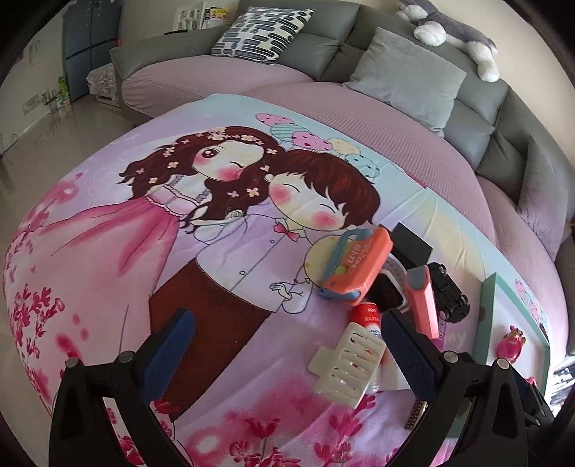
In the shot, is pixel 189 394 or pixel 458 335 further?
pixel 458 335

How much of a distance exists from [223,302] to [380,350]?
11.9cm

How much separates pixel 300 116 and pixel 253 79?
0.354 metres

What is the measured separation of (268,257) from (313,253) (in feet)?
0.140

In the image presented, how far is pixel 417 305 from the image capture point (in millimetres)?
153

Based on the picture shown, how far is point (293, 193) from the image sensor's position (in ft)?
0.781

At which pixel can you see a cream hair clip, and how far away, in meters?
(347, 363), 0.115 meters

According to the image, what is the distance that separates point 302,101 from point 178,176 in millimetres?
387

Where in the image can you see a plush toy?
(456,40)

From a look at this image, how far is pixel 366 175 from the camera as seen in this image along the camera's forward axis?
0.288m

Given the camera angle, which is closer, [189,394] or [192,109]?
[189,394]

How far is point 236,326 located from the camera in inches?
6.12

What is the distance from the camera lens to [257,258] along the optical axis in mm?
192

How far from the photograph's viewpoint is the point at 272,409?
126 millimetres

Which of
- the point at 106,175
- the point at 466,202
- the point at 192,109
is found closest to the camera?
the point at 106,175

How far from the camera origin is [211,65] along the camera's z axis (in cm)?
61.0

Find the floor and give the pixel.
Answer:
(32, 155)

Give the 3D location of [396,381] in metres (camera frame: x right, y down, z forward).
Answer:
(0.084, 0.102, 0.130)

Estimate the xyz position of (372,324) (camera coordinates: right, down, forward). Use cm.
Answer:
(6.8, 6.1, 15.9)

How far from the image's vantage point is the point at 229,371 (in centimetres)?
13.6
